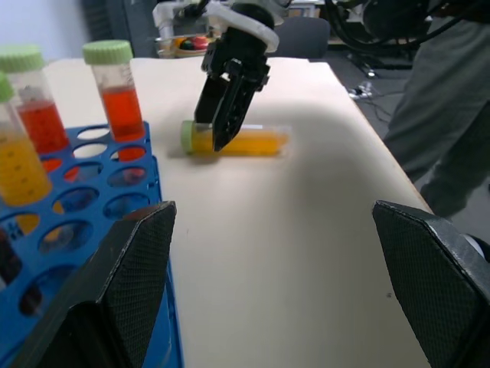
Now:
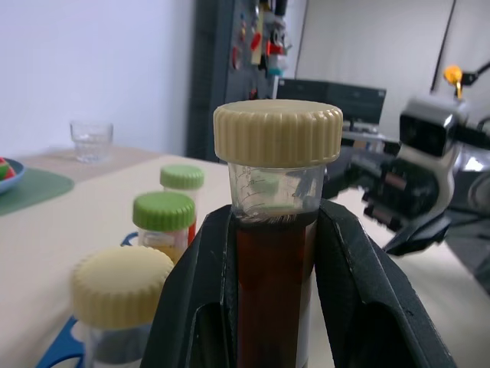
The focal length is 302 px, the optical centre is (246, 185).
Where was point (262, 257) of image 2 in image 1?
moved
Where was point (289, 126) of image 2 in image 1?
moved
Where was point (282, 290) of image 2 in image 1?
moved
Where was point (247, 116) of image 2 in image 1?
moved
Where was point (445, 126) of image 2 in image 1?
out of view
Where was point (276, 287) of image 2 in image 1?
moved
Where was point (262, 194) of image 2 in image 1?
moved
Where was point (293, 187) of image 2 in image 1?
moved
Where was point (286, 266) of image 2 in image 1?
moved
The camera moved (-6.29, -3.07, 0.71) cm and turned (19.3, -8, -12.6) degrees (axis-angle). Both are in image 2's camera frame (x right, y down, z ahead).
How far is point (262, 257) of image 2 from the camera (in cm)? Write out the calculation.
Same point in image 1: it moved, so can't triangulate
Depth by eye ≈ 8.1 cm
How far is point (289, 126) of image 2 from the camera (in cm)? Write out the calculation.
Same point in image 1: it moved, so can't triangulate
Depth by eye ≈ 6.8 cm
